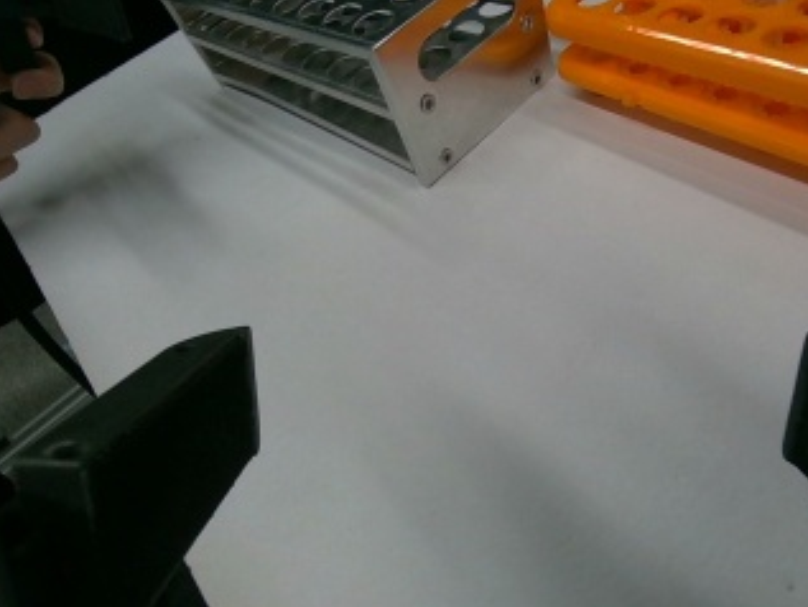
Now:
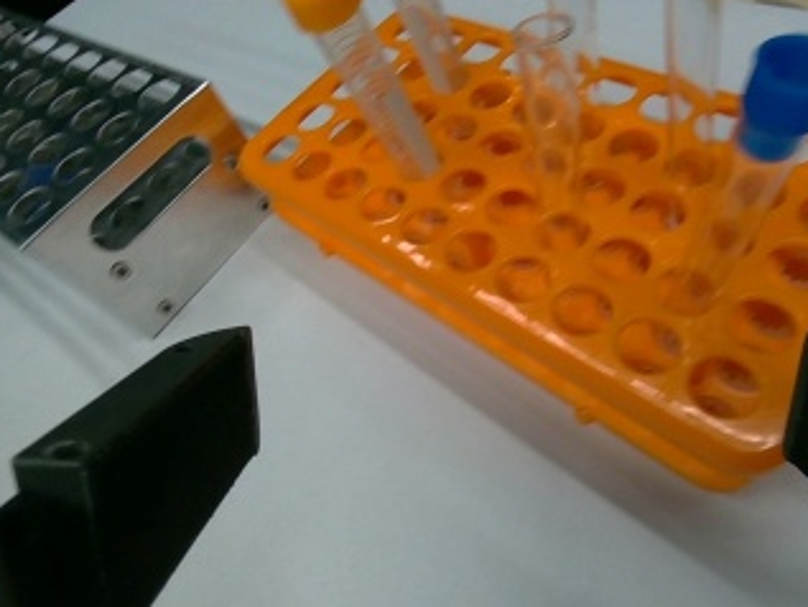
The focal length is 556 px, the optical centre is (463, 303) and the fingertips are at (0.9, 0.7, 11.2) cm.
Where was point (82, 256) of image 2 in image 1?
[408, 75]
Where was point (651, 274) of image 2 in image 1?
out of view
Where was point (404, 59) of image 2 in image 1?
out of view
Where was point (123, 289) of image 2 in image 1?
[424, 123]
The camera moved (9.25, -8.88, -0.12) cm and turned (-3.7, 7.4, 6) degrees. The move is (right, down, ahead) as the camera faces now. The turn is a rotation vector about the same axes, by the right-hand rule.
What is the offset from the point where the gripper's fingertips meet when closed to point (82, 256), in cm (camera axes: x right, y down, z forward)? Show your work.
Match in image 1: (408, 75)
Lens distortion: small
Without the rotation = (408, 75) rotated by (3.7, -7.4, -6) degrees = (304, 37)
Parallax in x = 304 - 82 = 222 px
Pixels from centre = 304 - 463 = -159 px
Depth = (focal length * move right - pixels from centre * move ahead) / parallax = (556 * 9.25 - (-159) * (-0.12)) / 222 = (5143 - 19.08) / 222 = 5123.92 / 222 = 23.1 cm
Right of the camera: about -16.0 cm
Down from the camera: about -2.0 cm
Offset = (right, down, depth) - fingertips = (-16.0, -2.0, 23.1) - (0.9, 0.7, 11.2) = (-16.9, -2.7, 11.9) cm
Would closing now pinch that exact spot? no
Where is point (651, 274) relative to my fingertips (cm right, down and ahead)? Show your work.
Match in image 1: out of view, so can't triangulate
Depth: about 17.1 cm
Right of the camera = (x - centre x) * depth / focal length = (651 - 463) * 17.1 / 556 = 5.8 cm
Down from the camera = (y - centre y) * depth / focal length = (274 - 303) * 17.1 / 556 = -0.9 cm
Offset = (right, down, depth) - fingertips = (5.8, -0.9, 17.1) - (0.9, 0.7, 11.2) = (4.9, -1.6, 5.9) cm
Would closing now pinch that exact spot? no
